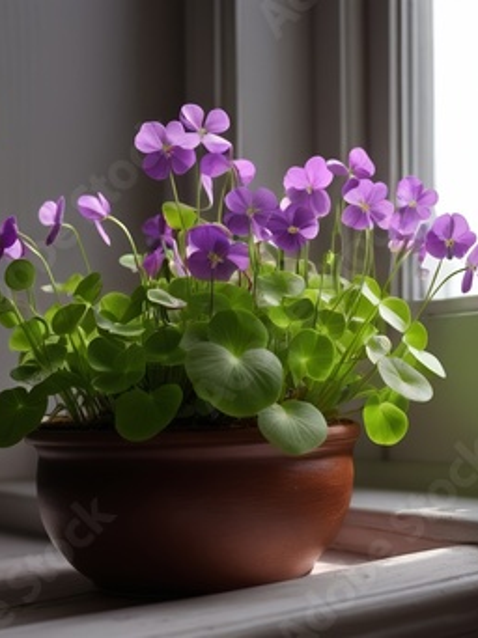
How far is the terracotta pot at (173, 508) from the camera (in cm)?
69.6
